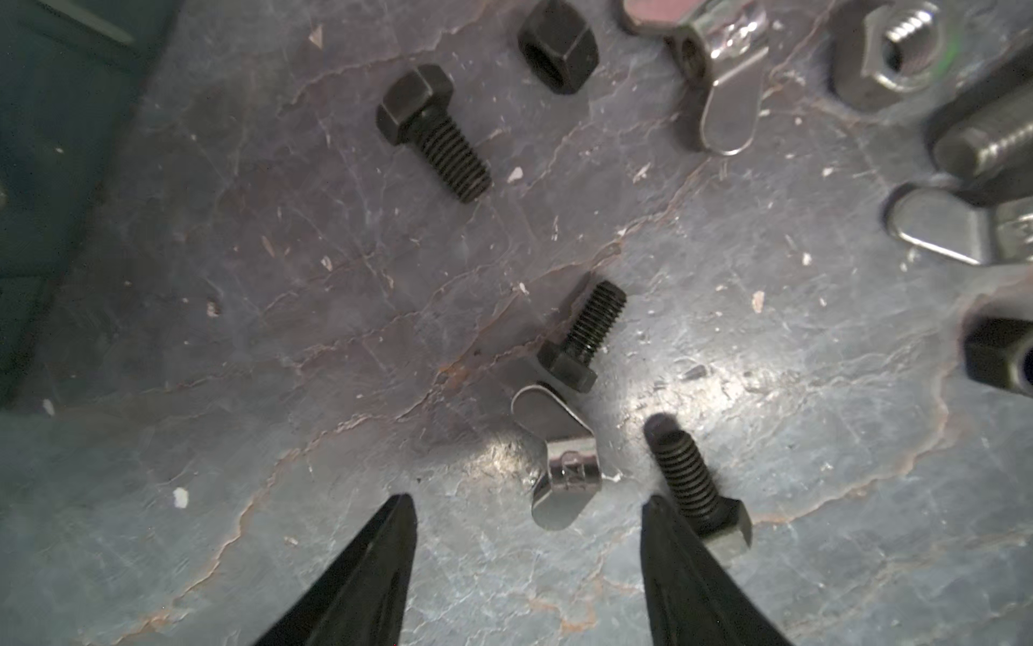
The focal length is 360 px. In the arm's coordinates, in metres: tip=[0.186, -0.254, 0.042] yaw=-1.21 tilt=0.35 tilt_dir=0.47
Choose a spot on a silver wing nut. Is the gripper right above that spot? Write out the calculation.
Silver wing nut: pixel (564, 475)
Spot straight below the gripper: (523, 450)
Offset right in the image ≈ 0.014 m
Offset up in the image ≈ -0.003 m
Image right, in the arm's axes = (cos(yaw), sin(yaw)) = (cos(-1.21), sin(-1.21)) = (0.353, -0.936)
Image up, in the arm's axes = (-sin(yaw), cos(yaw)) = (0.936, 0.353)
Move = offset right · image right + offset up · image up = 0.014 · (0.353, -0.936) + (-0.003) · (0.936, 0.353) = (0.002, -0.014) m
Target = tip + move = (0.186, -0.254) + (0.002, -0.014) = (0.188, -0.268) m
Length of the move = √(0.002² + (-0.014)²) = 0.014 m
Lined up (within 0.02 m)? 0.014 < 0.02, so yes
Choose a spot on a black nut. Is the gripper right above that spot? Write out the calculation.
Black nut: pixel (558, 53)
Spot straight below the gripper: (523, 450)
Offset right in the image ≈ 0.011 m
Offset up in the image ≈ 0.114 m
Image right, in the arm's axes = (cos(yaw), sin(yaw)) = (cos(-1.21), sin(-1.21)) = (0.353, -0.936)
Image up, in the arm's axes = (-sin(yaw), cos(yaw)) = (0.936, 0.353)
Move = offset right · image right + offset up · image up = 0.011 · (0.353, -0.936) + 0.114 · (0.936, 0.353) = (0.111, 0.030) m
Target = tip + move = (0.186, -0.254) + (0.111, 0.030) = (0.297, -0.224) m
Length of the move = √(0.111² + 0.030²) = 0.115 m
Lined up (within 0.02 m)? 0.115 ≥ 0.02, so no
